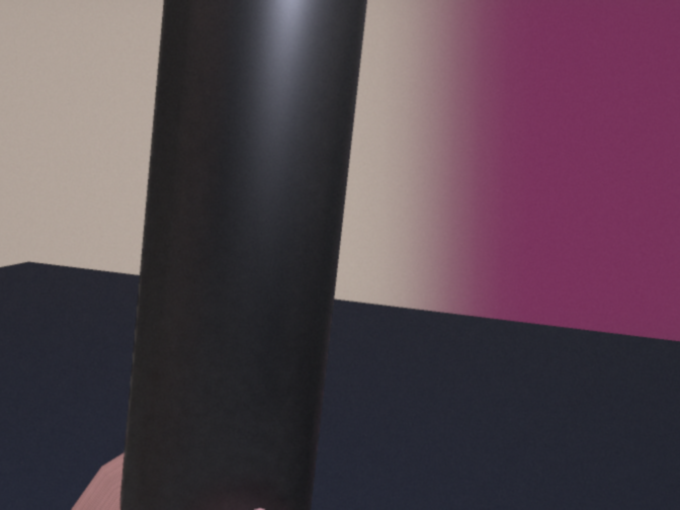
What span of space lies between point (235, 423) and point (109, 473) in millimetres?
90

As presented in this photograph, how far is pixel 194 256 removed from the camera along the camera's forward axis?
1.109 feet

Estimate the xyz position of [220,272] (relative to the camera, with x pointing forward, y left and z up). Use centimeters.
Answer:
(33.6, 4.0, -0.6)

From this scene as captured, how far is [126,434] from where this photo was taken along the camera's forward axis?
1.218ft

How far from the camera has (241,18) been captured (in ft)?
1.070

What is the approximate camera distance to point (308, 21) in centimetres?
33.1

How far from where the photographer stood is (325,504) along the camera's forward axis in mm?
2855

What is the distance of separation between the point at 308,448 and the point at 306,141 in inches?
4.38

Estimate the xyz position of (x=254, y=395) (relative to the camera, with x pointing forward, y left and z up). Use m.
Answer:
(0.344, 0.029, -0.048)

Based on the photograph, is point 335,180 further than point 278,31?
Yes

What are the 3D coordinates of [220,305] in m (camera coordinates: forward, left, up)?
(0.338, 0.040, -0.017)

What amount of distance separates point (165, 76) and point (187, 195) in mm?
42

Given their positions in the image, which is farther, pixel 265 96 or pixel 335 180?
pixel 335 180

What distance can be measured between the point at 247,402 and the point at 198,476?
0.100 ft

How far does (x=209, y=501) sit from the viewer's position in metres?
0.346

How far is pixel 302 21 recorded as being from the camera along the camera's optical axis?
1.082ft

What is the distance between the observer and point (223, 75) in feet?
1.079

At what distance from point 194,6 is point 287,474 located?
0.164 m

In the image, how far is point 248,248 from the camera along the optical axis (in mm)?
336
